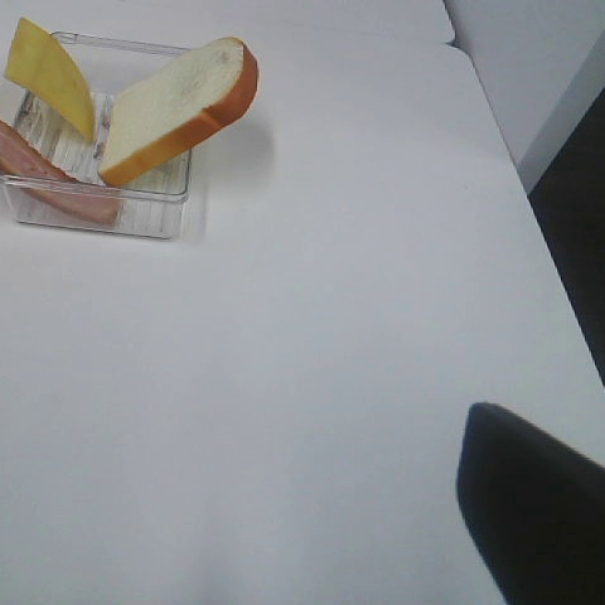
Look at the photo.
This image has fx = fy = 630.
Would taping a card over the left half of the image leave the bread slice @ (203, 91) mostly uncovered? no
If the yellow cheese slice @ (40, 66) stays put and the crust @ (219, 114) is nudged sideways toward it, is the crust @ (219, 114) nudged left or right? left
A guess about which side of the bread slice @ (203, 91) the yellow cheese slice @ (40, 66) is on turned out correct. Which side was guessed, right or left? left
